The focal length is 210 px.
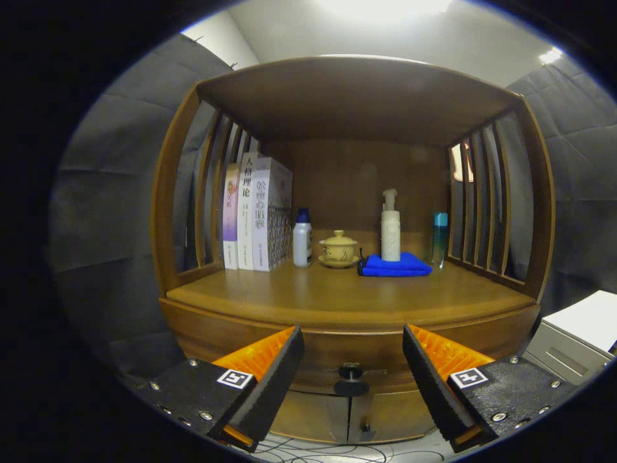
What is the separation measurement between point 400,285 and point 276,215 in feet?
0.965

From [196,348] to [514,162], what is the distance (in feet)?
4.870

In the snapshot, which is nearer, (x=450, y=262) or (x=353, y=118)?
(x=353, y=118)

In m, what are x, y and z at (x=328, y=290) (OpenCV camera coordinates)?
(0.028, 0.102, 0.303)

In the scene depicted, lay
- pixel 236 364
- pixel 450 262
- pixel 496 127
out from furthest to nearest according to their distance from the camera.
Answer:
pixel 450 262, pixel 496 127, pixel 236 364

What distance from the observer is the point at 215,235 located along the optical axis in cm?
39.1

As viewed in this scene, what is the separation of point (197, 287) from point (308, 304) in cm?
18.8

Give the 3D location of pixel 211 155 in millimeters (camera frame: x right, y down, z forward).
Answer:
(-189, -160, 342)

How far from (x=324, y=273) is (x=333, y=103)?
0.377m

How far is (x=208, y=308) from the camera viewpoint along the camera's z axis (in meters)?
0.233

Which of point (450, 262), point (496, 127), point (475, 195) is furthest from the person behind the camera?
point (450, 262)

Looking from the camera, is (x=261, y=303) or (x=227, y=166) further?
(x=227, y=166)

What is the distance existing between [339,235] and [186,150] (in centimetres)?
87.8

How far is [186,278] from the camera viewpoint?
0.992 ft

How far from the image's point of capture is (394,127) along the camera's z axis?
0.406 metres

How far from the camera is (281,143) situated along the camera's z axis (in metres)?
0.555

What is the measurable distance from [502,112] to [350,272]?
1.590 ft

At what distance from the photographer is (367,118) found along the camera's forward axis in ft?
1.239

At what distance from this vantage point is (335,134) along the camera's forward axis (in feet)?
1.622

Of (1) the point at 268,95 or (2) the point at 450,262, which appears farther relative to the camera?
(2) the point at 450,262

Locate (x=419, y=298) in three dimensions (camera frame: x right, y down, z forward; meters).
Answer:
(0.152, 0.108, 0.251)

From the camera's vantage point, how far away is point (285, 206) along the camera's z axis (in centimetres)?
50.7

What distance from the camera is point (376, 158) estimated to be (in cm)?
51.4
